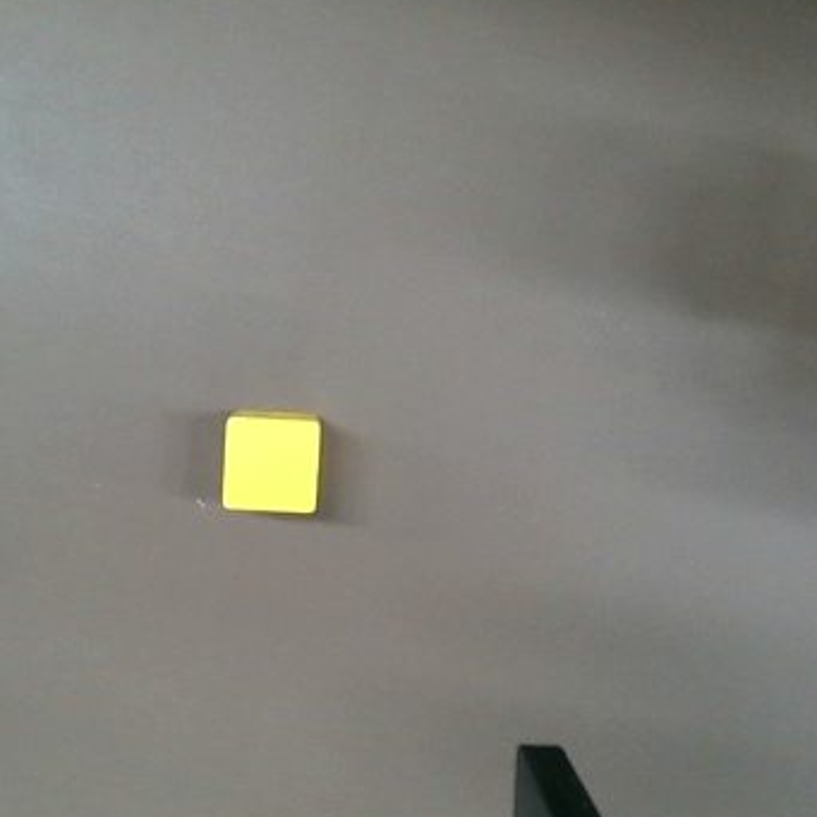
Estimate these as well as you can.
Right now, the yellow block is 33.1 centimeters from the gripper tips.
